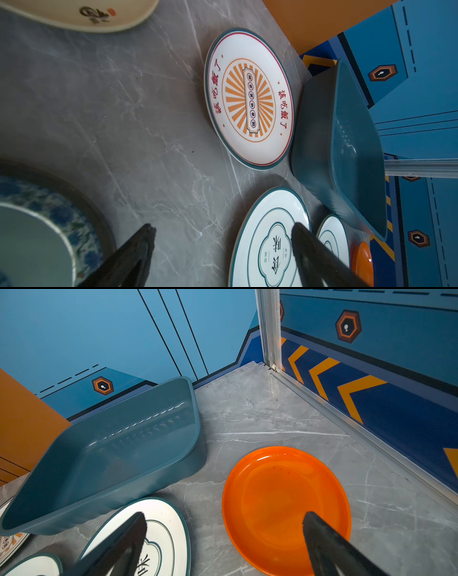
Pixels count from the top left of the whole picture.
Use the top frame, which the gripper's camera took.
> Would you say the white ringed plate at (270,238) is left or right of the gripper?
right
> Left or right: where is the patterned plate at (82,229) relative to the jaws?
left
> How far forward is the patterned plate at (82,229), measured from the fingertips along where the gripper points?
1.1 cm
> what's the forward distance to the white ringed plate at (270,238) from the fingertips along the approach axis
8.7 cm
